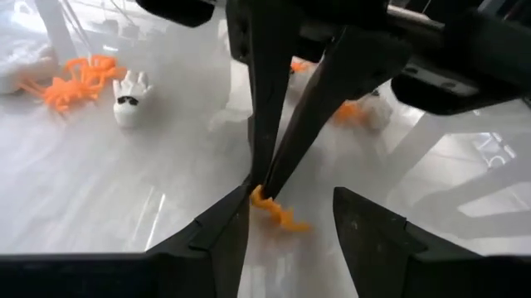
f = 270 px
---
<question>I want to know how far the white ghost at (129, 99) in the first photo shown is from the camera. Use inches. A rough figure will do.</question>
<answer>5 inches</answer>
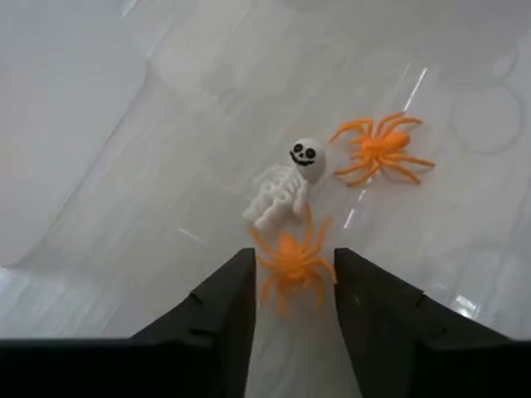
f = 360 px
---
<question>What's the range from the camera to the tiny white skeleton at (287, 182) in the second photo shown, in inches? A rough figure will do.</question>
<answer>5 inches</answer>
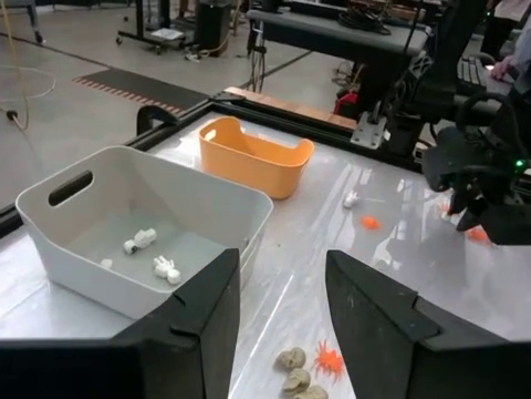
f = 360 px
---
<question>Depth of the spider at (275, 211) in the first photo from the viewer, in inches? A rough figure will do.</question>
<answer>4 inches</answer>
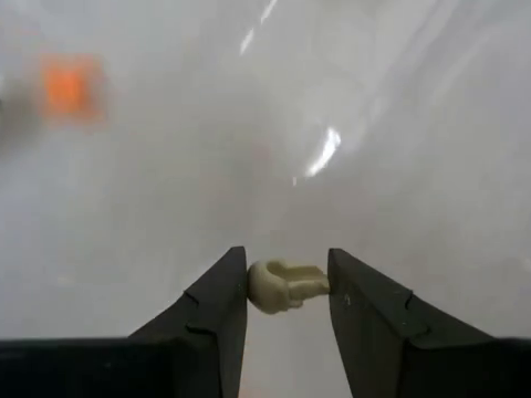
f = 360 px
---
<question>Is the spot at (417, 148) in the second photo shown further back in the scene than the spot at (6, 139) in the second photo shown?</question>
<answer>no</answer>
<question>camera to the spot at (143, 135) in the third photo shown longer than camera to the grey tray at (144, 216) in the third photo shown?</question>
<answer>yes</answer>
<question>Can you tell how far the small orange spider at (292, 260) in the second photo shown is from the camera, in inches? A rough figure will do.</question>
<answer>4 inches</answer>
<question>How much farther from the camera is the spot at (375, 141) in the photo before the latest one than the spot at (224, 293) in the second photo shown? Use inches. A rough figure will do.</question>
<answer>23 inches</answer>
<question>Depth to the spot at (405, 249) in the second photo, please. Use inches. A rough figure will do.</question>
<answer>4 inches</answer>
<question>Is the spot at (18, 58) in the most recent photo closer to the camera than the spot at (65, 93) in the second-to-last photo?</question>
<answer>yes</answer>
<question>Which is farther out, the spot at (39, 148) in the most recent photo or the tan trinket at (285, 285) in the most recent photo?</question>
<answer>the spot at (39, 148) in the most recent photo</answer>
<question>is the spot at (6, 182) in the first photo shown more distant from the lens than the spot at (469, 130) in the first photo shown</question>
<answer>no</answer>
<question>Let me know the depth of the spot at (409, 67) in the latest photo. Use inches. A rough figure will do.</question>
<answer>6 inches</answer>
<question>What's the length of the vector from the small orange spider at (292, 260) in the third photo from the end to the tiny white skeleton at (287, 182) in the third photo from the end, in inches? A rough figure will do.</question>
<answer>1 inch</answer>
